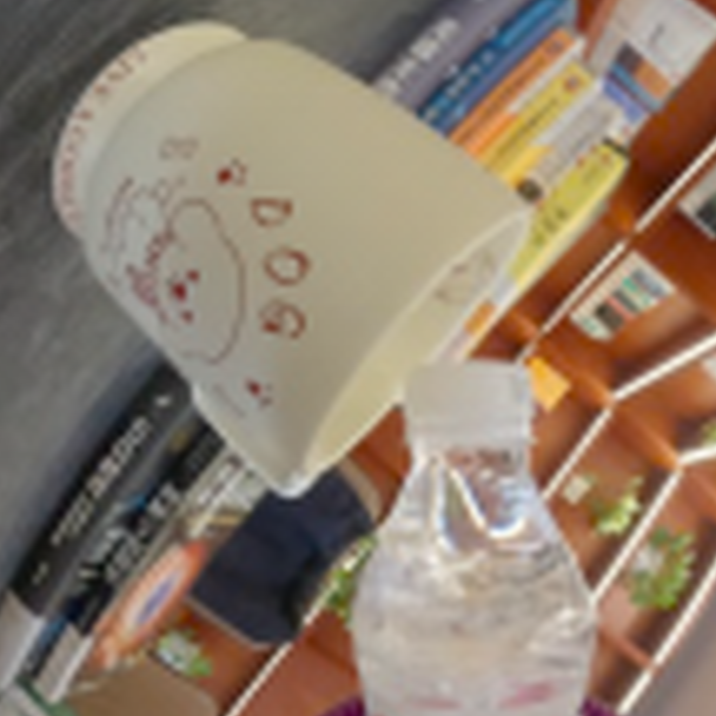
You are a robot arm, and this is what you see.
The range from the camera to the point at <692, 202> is 141.6 cm.
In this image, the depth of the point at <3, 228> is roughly 13.9 cm.
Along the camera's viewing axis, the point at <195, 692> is 84.4 cm out.
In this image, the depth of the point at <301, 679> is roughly 205.8 cm.
